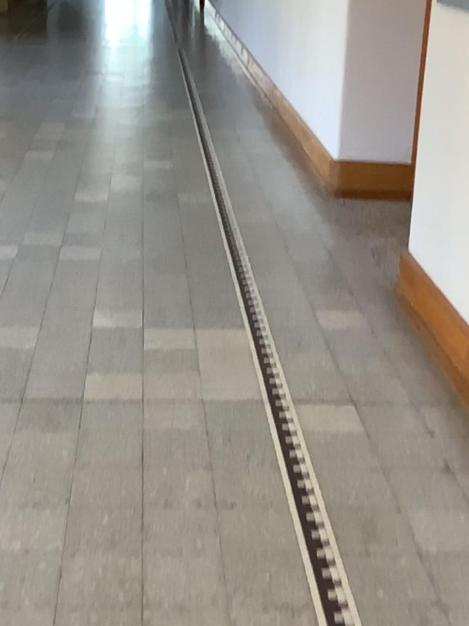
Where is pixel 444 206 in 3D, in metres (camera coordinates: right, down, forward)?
(0.78, -0.40, 3.74)

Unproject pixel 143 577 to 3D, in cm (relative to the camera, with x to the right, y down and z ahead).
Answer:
(-22, 64, 247)

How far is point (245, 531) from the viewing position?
8.77 feet

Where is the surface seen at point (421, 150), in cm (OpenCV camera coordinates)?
(74, -64, 391)

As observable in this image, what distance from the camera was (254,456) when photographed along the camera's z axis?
3.01m

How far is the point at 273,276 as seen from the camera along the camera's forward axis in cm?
439

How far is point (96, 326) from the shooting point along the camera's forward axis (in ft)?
12.6

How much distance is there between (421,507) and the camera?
2809 millimetres

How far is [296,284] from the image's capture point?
431cm

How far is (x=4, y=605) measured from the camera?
7.69 ft

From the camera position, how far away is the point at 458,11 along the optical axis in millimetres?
3448

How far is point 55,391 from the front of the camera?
3.32 meters
